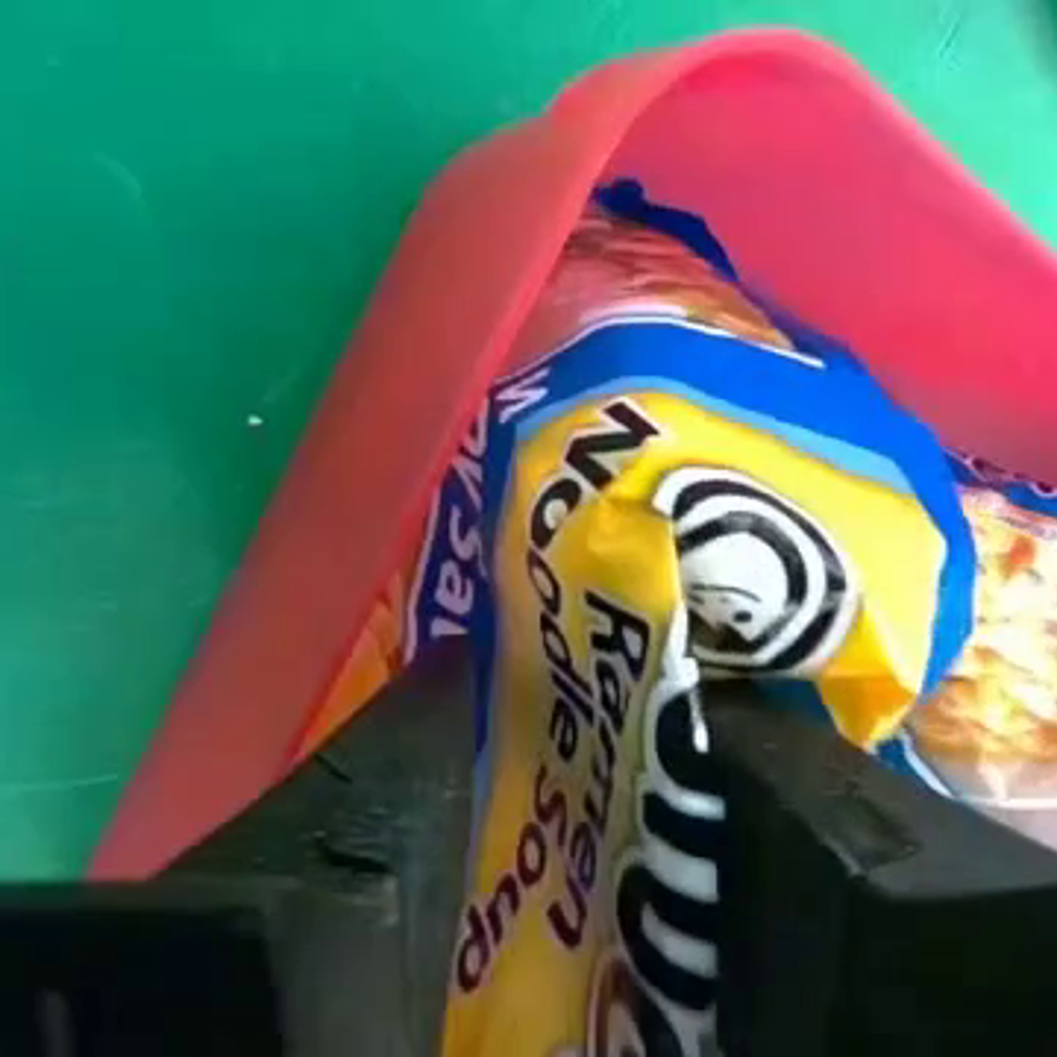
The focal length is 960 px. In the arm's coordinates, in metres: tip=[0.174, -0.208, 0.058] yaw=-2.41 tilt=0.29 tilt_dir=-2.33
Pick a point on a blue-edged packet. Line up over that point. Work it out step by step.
Blue-edged packet: at (788, 588)
Spot straight below the gripper: (441, 511)
Error right in the picture ≈ 0.010 m
Error up in the picture ≈ 0.020 m (measured in the arm's xy plane; from this camera angle, the point appears below the landing spot)
Picture right, in the arm's axes = (cos(yaw), sin(yaw)) = (cos(-2.41), sin(-2.41)) = (-0.744, -0.668)
Picture up, in the arm's axes = (-sin(yaw), cos(yaw)) = (0.668, -0.744)
Move = error right × picture right + error up × picture up = 0.010 × (-0.744, -0.668) + 0.020 × (0.668, -0.744) = (0.006, -0.022) m
New position = tip + move = (0.174, -0.208) + (0.006, -0.022) = (0.180, -0.230) m
Length of the move = √(0.006² + (-0.022)²) = 0.023 m
Lined up before moving (within 0.02 m)? 0.023 ≥ 0.02, so no
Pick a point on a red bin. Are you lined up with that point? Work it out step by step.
Red bin: at (342, 441)
Spot straight below the gripper: (441, 511)
Error right in the picture ≈ -0.019 m
Error up in the picture ≈ 0.020 m
Picture right, in the arm's axes = (cos(yaw), sin(yaw)) = (cos(-2.41), sin(-2.41)) = (-0.744, -0.668)
Picture up, in the arm's axes = (-sin(yaw), cos(yaw)) = (0.668, -0.744)
Move = error right × picture right + error up × picture up = -0.019 × (-0.744, -0.668) + 0.020 × (0.668, -0.744) = (0.027, -0.002) m
New position = tip + move = (0.174, -0.208) + (0.027, -0.002) = (0.201, -0.210) m
Length of the move = √(0.027² + (-0.002)²) = 0.027 m
Lined up (within 0.02 m)? 0.027 ≥ 0.02, so no
